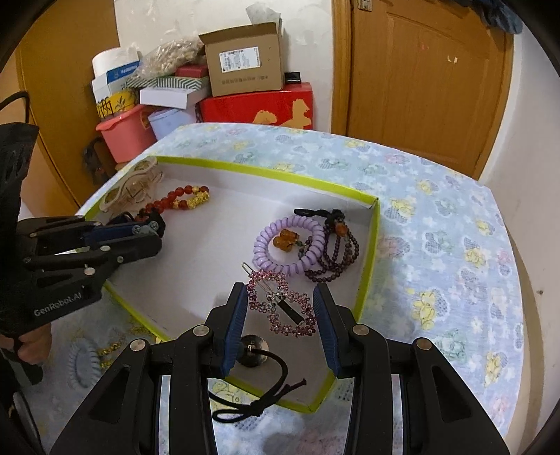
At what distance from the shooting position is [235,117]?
68.4 cm

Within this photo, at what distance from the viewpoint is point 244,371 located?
4.19 inches

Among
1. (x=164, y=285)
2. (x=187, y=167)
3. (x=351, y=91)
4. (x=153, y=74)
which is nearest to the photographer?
(x=164, y=285)

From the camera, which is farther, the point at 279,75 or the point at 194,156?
the point at 279,75

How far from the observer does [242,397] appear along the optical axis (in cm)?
9.6

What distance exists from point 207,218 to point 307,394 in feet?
0.54

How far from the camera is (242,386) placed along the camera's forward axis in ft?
0.26

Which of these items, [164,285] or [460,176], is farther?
[460,176]

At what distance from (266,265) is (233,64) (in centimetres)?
70.3

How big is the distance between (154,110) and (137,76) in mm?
174

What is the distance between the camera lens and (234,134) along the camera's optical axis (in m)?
0.32

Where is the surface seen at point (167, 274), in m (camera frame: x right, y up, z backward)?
(-0.091, -0.037, -0.155)

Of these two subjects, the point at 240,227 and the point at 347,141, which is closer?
the point at 240,227

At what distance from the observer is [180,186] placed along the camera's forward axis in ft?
0.76

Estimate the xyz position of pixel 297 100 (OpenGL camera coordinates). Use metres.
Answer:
(0.057, 0.425, -0.634)

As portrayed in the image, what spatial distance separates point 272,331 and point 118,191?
8.58 inches

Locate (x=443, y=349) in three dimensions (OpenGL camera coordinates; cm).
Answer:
(11.4, -8.3, -9.9)

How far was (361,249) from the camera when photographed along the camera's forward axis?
0.15 metres

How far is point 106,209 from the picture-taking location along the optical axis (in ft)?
0.58

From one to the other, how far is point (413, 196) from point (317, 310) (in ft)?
0.57

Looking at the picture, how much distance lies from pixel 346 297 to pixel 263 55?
718mm

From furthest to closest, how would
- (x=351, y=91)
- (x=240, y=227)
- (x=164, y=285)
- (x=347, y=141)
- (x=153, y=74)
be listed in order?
(x=351, y=91) → (x=153, y=74) → (x=347, y=141) → (x=240, y=227) → (x=164, y=285)

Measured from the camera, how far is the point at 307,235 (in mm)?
167
